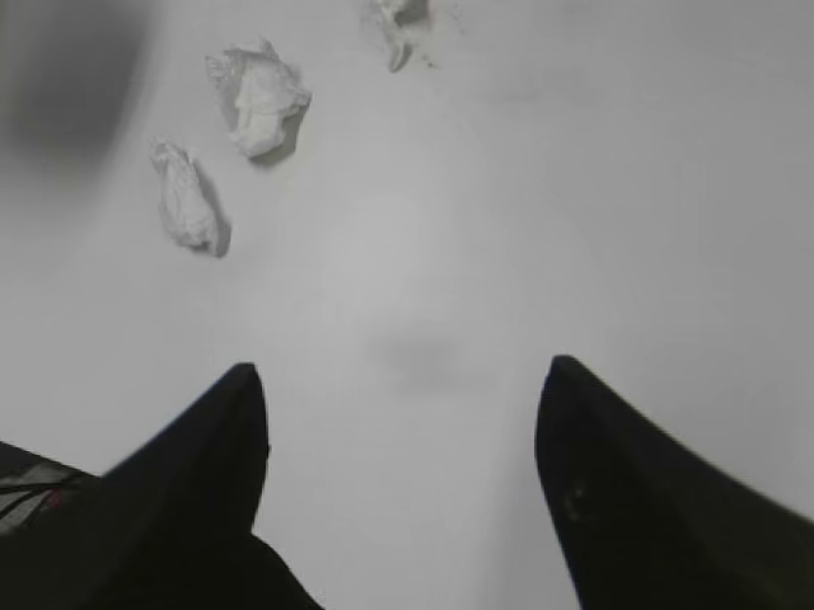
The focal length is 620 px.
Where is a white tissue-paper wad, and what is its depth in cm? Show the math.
Location: (258, 89)
Edge pixels: (221, 109), (299, 81)
Size in pixels = √((299 − 221)² + (109 − 81)²) = 83 px
Actual size ≈ 4.5 cm
Depth = focal length × actual size ÷ size in pixels = 620 × 4.5 ÷ 83 = 33.6 cm
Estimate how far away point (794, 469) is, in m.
0.28
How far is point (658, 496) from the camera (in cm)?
7.5
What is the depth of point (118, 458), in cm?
35.5
